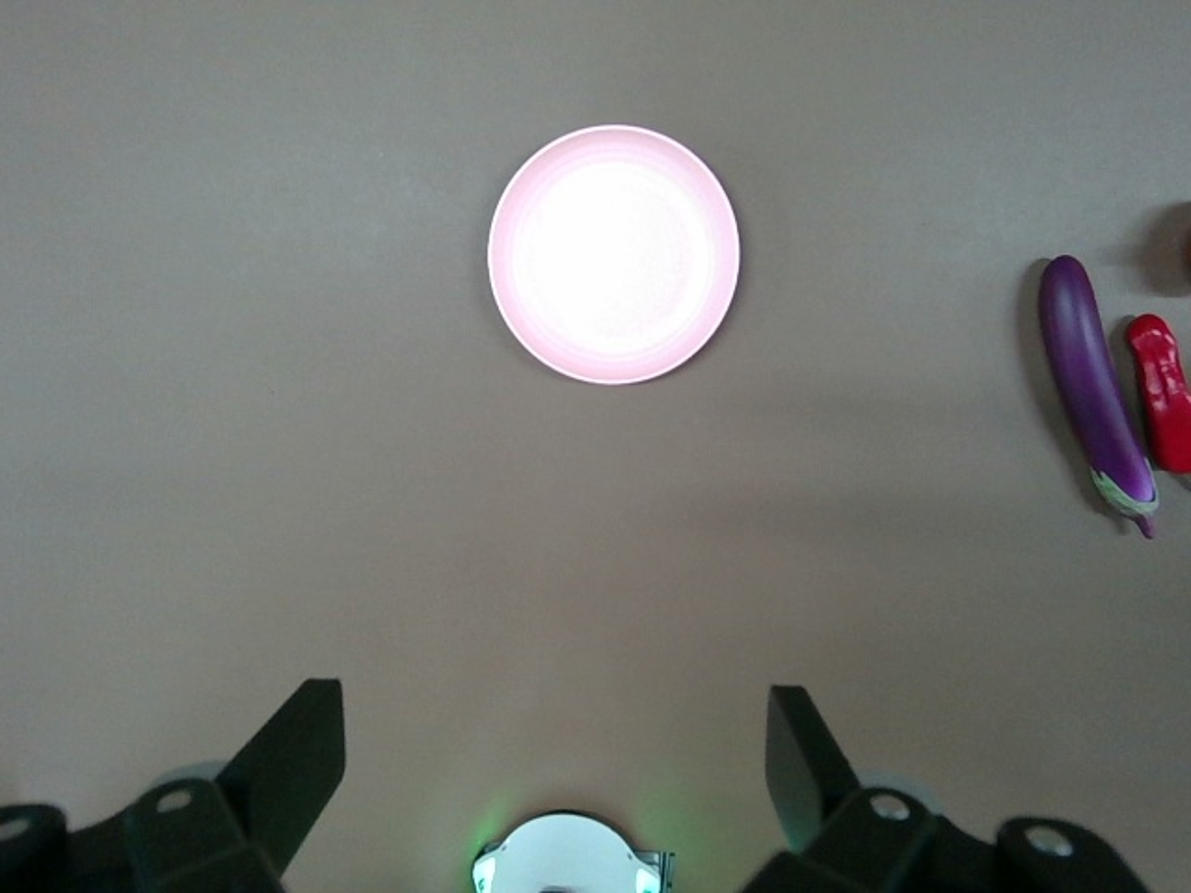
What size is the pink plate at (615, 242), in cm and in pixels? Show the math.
Actual size ≈ 19.8 cm
Edges: (613, 127), (613, 384)
Apparent size = 384 - 127 = 257 px
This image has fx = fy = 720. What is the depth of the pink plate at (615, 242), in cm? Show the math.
Depth = focal length * actual size / apparent size = 720 * 19.8 / 257 = 55.5 cm
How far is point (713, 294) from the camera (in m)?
0.58
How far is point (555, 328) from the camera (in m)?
0.59
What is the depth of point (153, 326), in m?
0.62
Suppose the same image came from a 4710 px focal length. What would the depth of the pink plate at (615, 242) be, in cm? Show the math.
Depth = focal length * actual size / apparent size = 4710 * 19.8 / 257 = 362.9 cm
